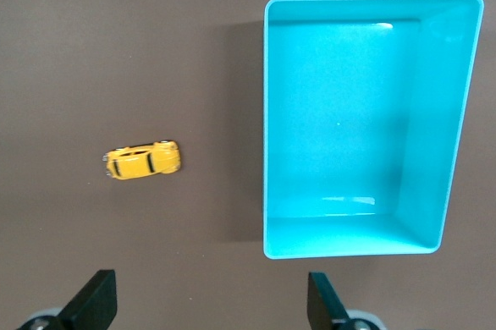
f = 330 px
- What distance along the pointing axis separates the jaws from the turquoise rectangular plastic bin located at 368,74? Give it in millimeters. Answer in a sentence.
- Projected onto the approach axis, the distance from the fingertips to the turquoise rectangular plastic bin located at 368,74 comes to 323 millimeters.
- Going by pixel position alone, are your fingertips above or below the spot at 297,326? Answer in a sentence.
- The fingertips appear above the spot at 297,326 in the image.
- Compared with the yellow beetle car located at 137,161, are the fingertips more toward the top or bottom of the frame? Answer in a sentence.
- The fingertips are nearer the bottom of the frame than the yellow beetle car located at 137,161.
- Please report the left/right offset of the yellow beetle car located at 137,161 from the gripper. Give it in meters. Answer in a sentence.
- Measured left/right from the fingertips, the yellow beetle car located at 137,161 sits 0.123 meters left.
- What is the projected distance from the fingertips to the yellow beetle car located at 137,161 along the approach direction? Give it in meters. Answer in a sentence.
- The gripper's remaining advance to be level with the yellow beetle car located at 137,161 is 0.294 meters.
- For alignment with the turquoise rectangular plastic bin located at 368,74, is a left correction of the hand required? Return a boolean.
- False
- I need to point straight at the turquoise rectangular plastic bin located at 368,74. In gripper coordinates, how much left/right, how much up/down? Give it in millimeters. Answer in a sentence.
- In the tool frame, pointing the fingers straight at the turquoise rectangular plastic bin located at 368,74 calls for a shift of 204 millimeters right and 148 millimeters up.
